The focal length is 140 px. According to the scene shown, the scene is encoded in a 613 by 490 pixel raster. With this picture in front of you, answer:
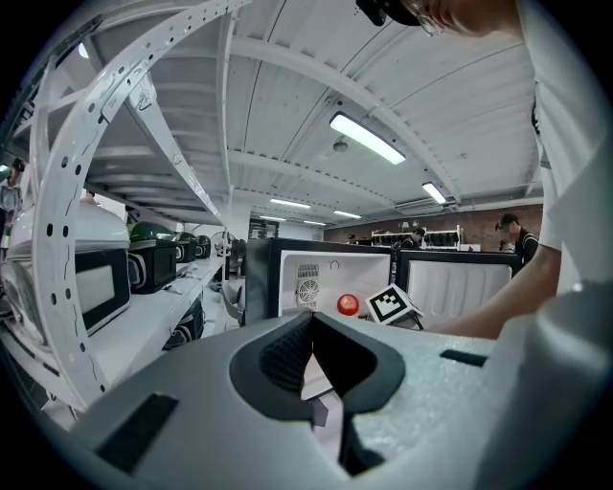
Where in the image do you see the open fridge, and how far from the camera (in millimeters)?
(326, 282), 569 millimeters

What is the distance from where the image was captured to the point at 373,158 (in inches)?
88.77

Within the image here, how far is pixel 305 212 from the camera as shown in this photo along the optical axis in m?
4.588

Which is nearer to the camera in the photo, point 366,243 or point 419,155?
point 419,155

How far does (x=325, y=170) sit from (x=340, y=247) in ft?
9.986

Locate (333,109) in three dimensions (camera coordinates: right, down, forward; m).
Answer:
(0.309, -1.612, 1.368)

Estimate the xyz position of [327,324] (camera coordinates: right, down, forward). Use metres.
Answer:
(0.012, 0.053, 0.086)

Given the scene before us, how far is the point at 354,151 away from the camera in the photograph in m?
2.154

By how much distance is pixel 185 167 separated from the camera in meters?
0.311

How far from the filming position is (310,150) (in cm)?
226.5

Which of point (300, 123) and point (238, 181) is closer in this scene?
point (300, 123)

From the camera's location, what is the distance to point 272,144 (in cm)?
209.8

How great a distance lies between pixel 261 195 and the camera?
4120 millimetres

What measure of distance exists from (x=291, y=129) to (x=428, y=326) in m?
2.462

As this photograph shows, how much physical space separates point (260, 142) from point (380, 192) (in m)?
3.294

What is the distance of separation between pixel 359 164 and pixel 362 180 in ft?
2.281

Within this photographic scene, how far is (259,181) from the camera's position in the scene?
3.475 m
